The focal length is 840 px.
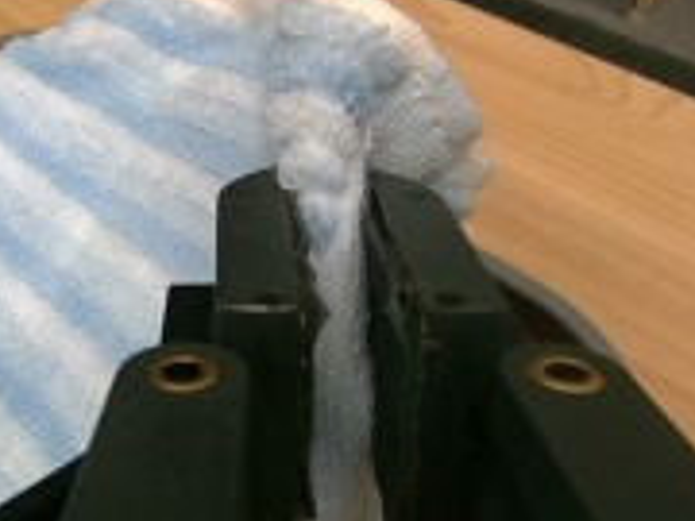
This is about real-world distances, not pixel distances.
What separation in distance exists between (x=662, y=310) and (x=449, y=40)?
149mm

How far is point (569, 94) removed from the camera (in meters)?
0.340

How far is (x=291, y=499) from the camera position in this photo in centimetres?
8.2

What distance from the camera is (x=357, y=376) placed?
0.094 metres

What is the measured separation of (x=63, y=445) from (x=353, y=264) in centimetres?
5.1

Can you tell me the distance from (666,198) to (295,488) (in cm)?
25.6

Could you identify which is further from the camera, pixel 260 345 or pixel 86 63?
pixel 86 63

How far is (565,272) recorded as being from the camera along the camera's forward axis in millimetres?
285

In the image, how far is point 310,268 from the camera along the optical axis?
0.095 metres

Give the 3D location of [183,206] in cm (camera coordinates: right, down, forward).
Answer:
(-2.9, -0.9, 14.3)

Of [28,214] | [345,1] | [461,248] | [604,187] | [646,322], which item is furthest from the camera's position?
[604,187]

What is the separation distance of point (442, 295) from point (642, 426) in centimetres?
2.2

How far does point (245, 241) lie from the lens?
89mm

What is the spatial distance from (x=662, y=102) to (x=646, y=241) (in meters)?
0.075

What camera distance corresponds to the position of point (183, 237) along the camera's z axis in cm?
13.9

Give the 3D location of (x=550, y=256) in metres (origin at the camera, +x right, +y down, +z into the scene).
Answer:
(0.066, -0.002, 0.288)

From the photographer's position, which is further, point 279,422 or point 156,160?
point 156,160

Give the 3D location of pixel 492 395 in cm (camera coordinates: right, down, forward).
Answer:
(1.2, 1.1, 7.3)

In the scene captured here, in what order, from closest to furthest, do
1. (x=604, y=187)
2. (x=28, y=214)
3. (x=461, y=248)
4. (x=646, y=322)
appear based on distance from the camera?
(x=461, y=248)
(x=28, y=214)
(x=646, y=322)
(x=604, y=187)

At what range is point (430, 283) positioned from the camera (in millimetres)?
82

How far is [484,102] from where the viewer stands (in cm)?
33.7

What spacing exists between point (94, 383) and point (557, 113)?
0.253 metres

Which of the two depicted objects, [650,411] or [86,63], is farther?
[86,63]
